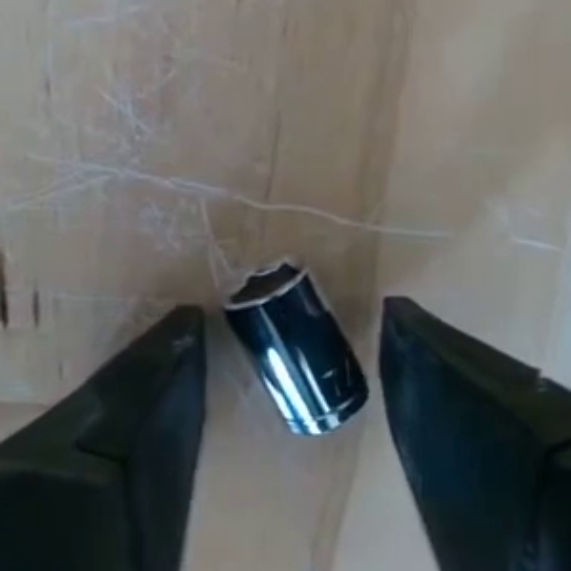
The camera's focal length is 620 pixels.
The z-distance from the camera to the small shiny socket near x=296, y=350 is 9.9 cm.
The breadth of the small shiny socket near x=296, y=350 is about 1.5 cm.
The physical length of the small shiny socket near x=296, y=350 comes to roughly 2.9 cm.
